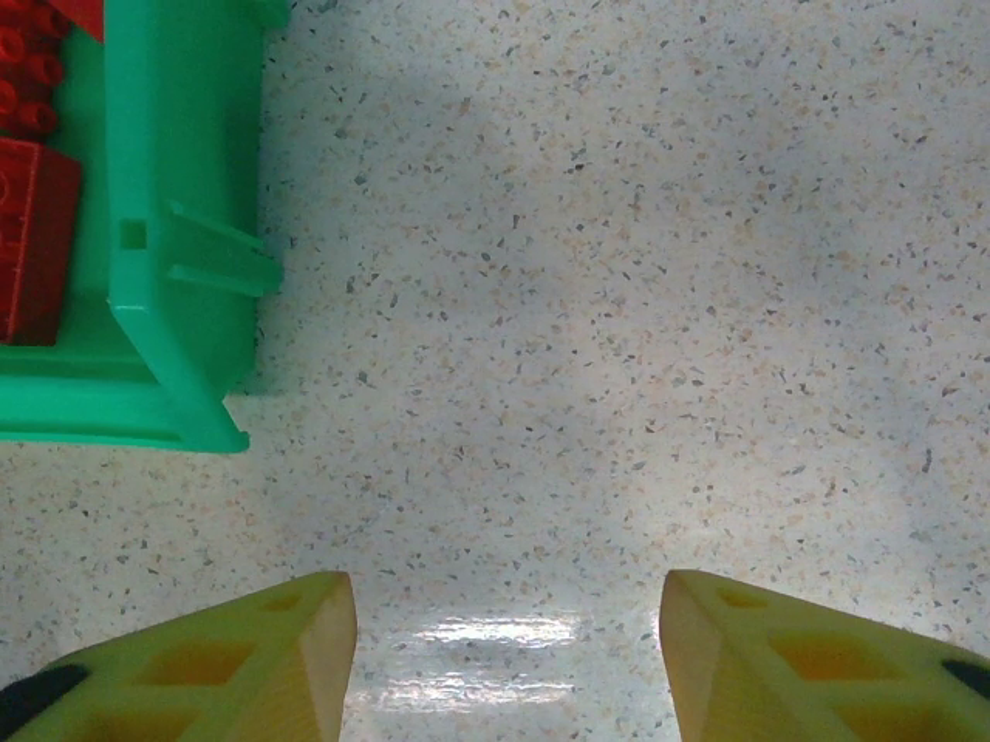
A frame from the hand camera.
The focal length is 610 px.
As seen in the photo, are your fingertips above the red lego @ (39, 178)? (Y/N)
N

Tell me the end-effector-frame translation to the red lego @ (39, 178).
left: 14.5 cm, up: 4.5 cm, forward: 12.6 cm

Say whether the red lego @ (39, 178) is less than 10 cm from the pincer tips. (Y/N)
N

